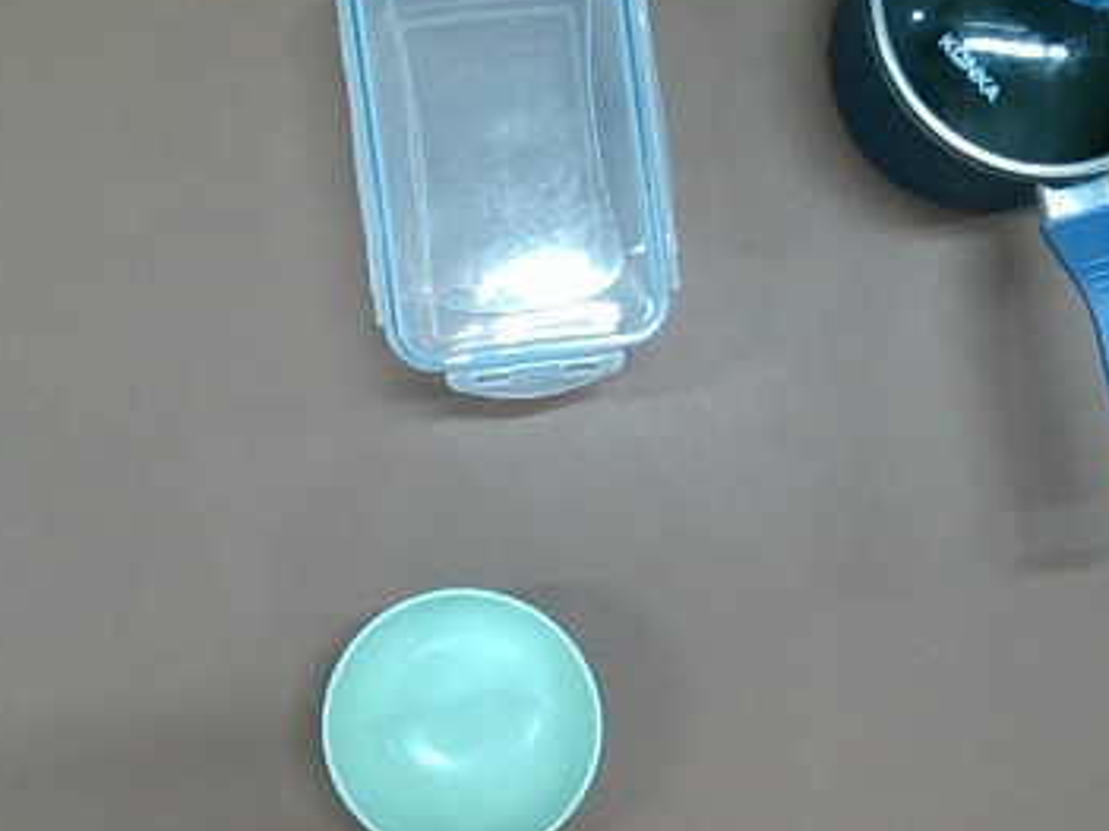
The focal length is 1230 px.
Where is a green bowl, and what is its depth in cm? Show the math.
Position in the image: (459, 706)
Edge pixels: (323, 726), (601, 726)
Apparent span = 601 - 323 = 278 px
True span ≈ 13.9 cm
Distance from the camera = focal length * true span / apparent span = 1230 * 13.9 / 278 = 61.5 cm
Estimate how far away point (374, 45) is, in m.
0.57
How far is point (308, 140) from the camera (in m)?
0.61
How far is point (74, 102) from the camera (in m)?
0.61
